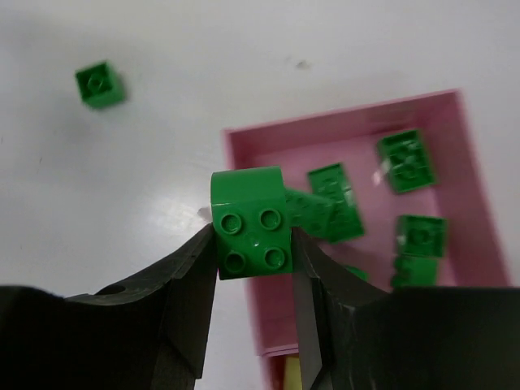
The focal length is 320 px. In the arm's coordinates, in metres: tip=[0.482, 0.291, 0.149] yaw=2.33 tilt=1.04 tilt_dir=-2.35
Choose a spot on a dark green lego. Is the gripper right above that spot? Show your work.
Dark green lego: at (252, 225)
Going straight down, the gripper lands at: (254, 233)
Error right in the picture: about 0.001 m
Error up in the picture: about 0.002 m
Picture right, in the arm's axes = (cos(yaw), sin(yaw)) = (cos(2.33), sin(2.33)) = (-0.688, 0.725)
Picture up, in the arm's axes = (-sin(yaw), cos(yaw)) = (-0.725, -0.688)
Move = error right * picture right + error up * picture up = 0.001 * (-0.688, 0.725) + 0.002 * (-0.725, -0.688) = (-0.002, -0.001) m
Target = tip + move = (0.482, 0.291) + (-0.002, -0.001) = (0.480, 0.290) m
Distance to move = sqrt((-0.002)^2 + (-0.001)^2) = 0.002 m
Lined up (within 0.02 m)? 0.002 < 0.02, so yes
